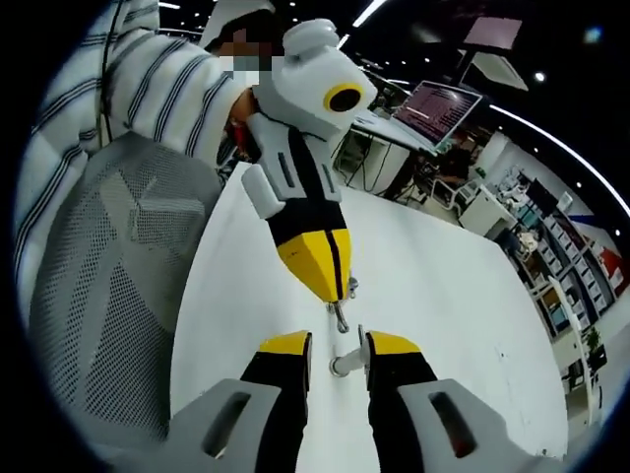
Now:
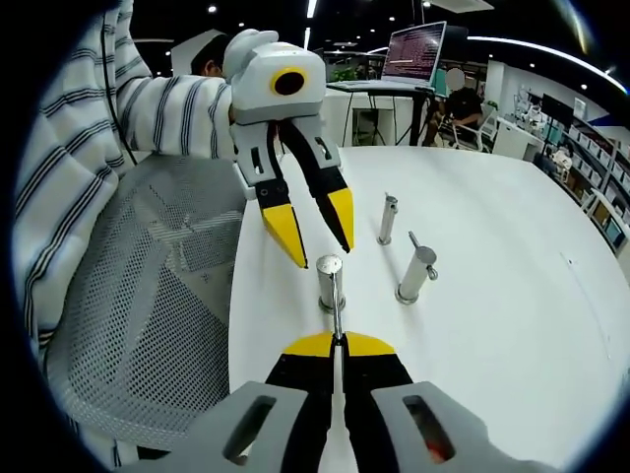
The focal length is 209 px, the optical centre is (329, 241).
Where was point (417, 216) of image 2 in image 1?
[372, 287]
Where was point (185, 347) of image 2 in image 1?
[128, 359]
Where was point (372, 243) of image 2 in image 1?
[321, 307]
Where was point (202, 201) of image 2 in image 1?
[168, 200]
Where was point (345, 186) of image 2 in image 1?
moved
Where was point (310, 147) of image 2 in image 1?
moved
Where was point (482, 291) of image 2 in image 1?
hidden
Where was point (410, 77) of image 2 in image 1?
[419, 133]
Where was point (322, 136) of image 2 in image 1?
moved
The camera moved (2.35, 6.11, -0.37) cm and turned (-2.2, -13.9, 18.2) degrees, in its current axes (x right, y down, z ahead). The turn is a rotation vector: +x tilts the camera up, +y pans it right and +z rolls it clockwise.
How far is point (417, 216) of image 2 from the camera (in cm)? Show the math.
In image 1: (372, 287)
Lens distortion: too large to triangulate
Depth by eye ≈ 29.4 cm
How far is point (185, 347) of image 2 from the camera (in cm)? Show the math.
In image 1: (128, 359)
Lens distortion: too large to triangulate
Depth by eye ≈ 16.2 cm
